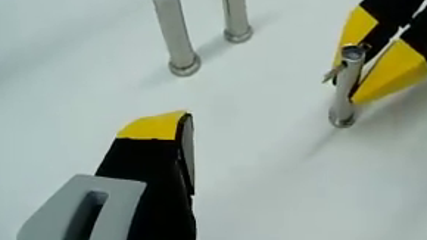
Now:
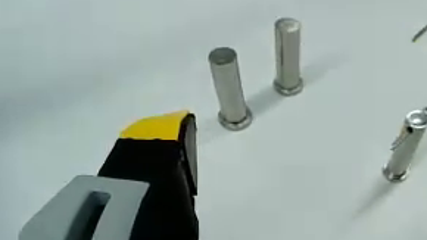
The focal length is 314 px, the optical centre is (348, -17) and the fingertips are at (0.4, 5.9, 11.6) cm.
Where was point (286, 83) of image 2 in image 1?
[235, 30]
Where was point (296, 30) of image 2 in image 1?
out of view
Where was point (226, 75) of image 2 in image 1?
[170, 18]
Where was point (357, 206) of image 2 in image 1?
[301, 149]
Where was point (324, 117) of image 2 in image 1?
[271, 62]
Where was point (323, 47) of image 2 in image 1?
out of view
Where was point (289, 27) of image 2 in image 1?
out of view
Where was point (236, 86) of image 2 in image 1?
[181, 29]
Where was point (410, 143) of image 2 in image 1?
[348, 80]
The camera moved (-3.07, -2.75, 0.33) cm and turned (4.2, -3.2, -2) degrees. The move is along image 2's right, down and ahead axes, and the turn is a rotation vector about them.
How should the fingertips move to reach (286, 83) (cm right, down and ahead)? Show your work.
In image 1: (235, 30)
Lens distortion: too large to triangulate
Estimated depth ≈ 24.3 cm
Right of the camera ≈ -5.0 cm
Down from the camera ≈ 8.2 cm
Offset = (right, down, depth) - fingertips = (-5.0, 8.2, 24.3) - (0.4, 5.9, 11.6) = (-5.4, 2.3, 12.7) cm
Would closing now pinch that exact spot? no
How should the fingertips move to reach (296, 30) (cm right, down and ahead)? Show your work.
In image 1: out of view, so can't triangulate
Estimated depth ≈ 22.5 cm
Right of the camera = (x - centre x) × depth / focal length = (296 - 348) × 22.5 / 314 = -3.7 cm
Down from the camera = (y - centre y) × depth / focal length = (30 - (-17)) × 22.5 / 314 = 3.4 cm
Offset = (right, down, depth) - fingertips = (-3.7, 3.4, 22.5) - (0.4, 5.9, 11.6) = (-4.1, -2.5, 10.9) cm
Would closing now pinch that exact spot? no
